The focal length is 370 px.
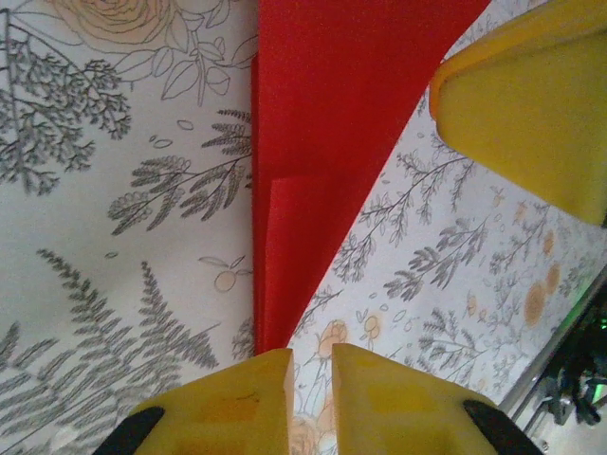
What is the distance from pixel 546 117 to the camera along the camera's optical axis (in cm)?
6.6

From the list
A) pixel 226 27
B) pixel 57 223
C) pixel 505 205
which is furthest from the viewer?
pixel 505 205

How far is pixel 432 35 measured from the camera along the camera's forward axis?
6.77 inches

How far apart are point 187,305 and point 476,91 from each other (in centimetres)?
11.1

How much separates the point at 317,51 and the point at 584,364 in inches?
16.83

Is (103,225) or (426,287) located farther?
(426,287)

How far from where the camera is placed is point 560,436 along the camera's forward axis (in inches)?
15.33

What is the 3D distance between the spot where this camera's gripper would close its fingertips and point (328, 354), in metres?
0.087

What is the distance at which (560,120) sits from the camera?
0.065 meters

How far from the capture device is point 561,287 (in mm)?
355

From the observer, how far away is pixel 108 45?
0.361 feet

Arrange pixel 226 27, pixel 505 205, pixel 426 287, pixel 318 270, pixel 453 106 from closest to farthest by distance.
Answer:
1. pixel 453 106
2. pixel 226 27
3. pixel 318 270
4. pixel 426 287
5. pixel 505 205

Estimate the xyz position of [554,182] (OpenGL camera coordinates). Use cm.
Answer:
(4.7, 0.9, -6.9)

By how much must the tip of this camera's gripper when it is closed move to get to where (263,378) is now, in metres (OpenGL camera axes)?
(-0.011, 0.004, 0.020)

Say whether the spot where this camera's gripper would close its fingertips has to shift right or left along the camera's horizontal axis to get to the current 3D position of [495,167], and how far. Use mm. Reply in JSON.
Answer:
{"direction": "right", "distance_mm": 38}

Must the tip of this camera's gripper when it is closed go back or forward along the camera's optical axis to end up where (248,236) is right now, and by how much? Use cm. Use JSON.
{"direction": "forward", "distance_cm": 5.1}

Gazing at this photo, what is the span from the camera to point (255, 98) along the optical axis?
0.139 metres

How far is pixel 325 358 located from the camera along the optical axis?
0.175m

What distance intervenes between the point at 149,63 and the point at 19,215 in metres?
0.059

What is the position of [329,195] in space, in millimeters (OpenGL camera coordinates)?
(10, 14, -158)

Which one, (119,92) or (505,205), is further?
(505,205)

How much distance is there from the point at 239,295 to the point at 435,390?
0.092 meters

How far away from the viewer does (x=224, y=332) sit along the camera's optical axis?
0.142 m

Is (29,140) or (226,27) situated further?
(226,27)

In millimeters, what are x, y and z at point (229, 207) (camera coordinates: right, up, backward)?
(-29, 8, -139)

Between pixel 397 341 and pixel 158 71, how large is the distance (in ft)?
0.576

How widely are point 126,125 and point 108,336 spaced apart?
0.067 meters
